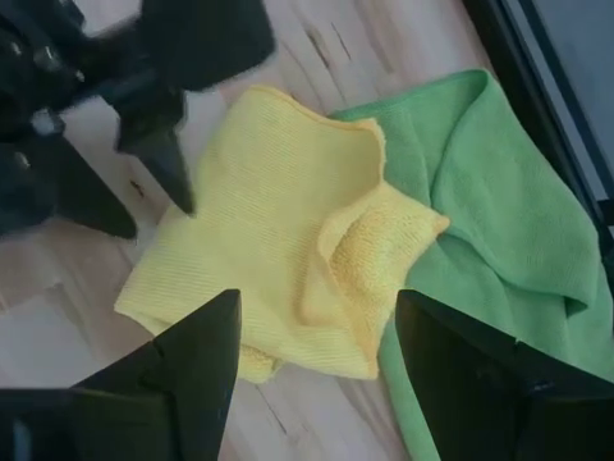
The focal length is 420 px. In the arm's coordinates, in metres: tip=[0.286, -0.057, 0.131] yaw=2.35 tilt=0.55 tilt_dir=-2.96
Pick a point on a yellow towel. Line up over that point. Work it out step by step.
Yellow towel: pixel (279, 243)
Spot straight below the gripper: (220, 284)
Gap right in the image ~ 0.030 m
Gap up in the image ~ 0.024 m
Image right, in the arm's axes = (cos(yaw), sin(yaw)) = (cos(2.35), sin(2.35)) = (-0.703, 0.711)
Image up, in the arm's axes = (-sin(yaw), cos(yaw)) = (-0.711, -0.703)
Move = gap right * image right + gap up * image up = 0.030 * (-0.703, 0.711) + 0.024 * (-0.711, -0.703) = (-0.038, 0.004) m
Goal = tip + move = (0.286, -0.057) + (-0.038, 0.004) = (0.248, -0.053) m
Length of the move = sqrt((-0.038)**2 + 0.004**2) = 0.038 m
Already lined up (within 0.02 m)? 0.038 >= 0.02, so no
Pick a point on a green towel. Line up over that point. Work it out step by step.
Green towel: pixel (498, 219)
Spot straight below the gripper: (220, 284)
Gap right in the image ~ 0.212 m
Gap up in the image ~ 0.048 m
Image right, in the arm's axes = (cos(yaw), sin(yaw)) = (cos(2.35), sin(2.35)) = (-0.703, 0.711)
Image up, in the arm's axes = (-sin(yaw), cos(yaw)) = (-0.711, -0.703)
Move = gap right * image right + gap up * image up = 0.212 * (-0.703, 0.711) + 0.048 * (-0.711, -0.703) = (-0.183, 0.117) m
Goal = tip + move = (0.286, -0.057) + (-0.183, 0.117) = (0.103, 0.060) m
Length of the move = sqrt((-0.183)**2 + 0.117**2) = 0.217 m
Already lined up (within 0.02 m)? 0.217 >= 0.02, so no
